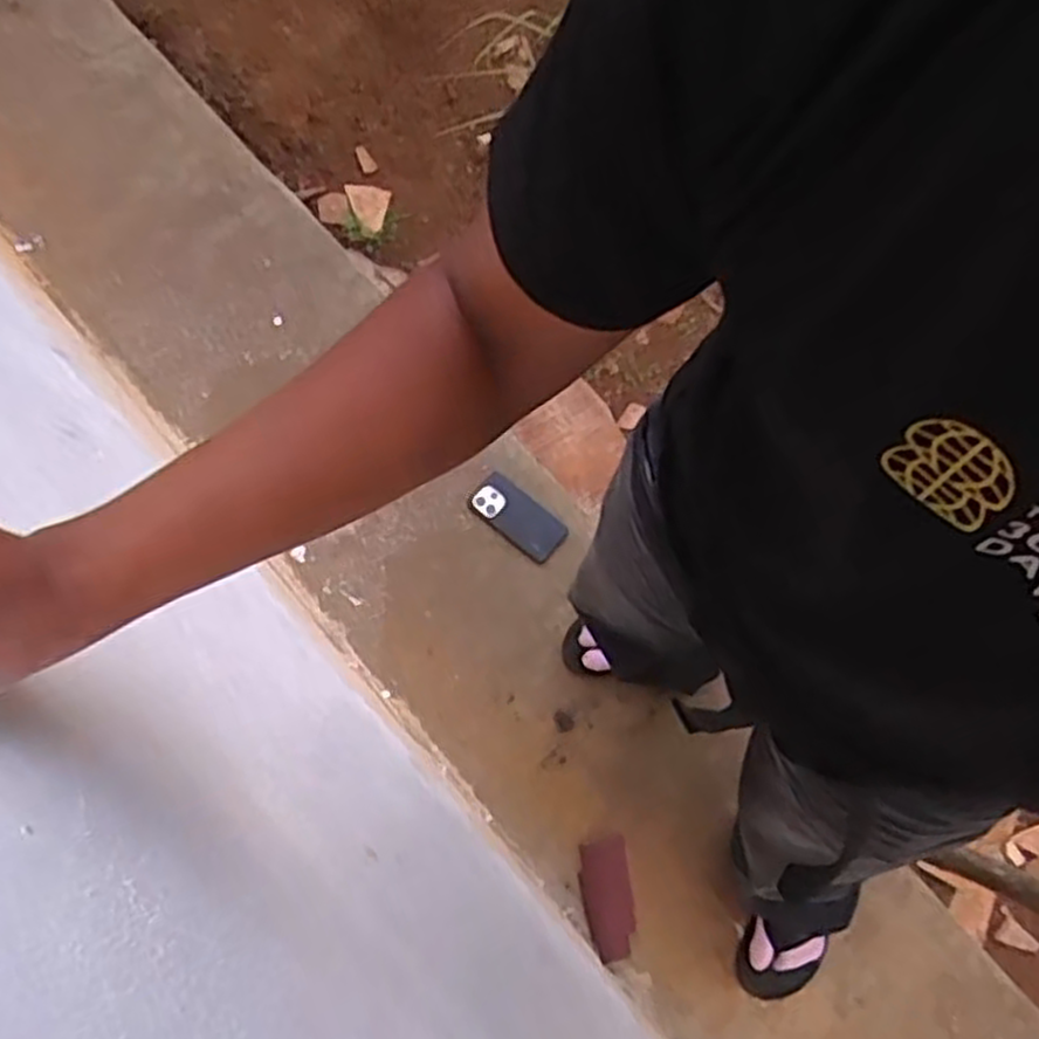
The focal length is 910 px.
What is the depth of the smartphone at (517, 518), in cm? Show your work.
Edge pixels: (478, 486), (557, 550)
Real span across the line of sight ≈ 17.5 cm
Span in the image = √((557 − 478)² + (550 − 486)²) = 102 px
Distance from the camera = focal length × real span / span in the image = 910 × 17.5 / 102 = 156.1 cm
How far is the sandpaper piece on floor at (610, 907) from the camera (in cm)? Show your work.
Edge pixels: (598, 837), (617, 961)
Real span across the line of sight ≈ 19.9 cm
Span in the image = √((617 − 598)² + (961 − 837)²) = 125 px
Distance from the camera = focal length × real span / span in the image = 910 × 19.9 / 125 = 144.9 cm
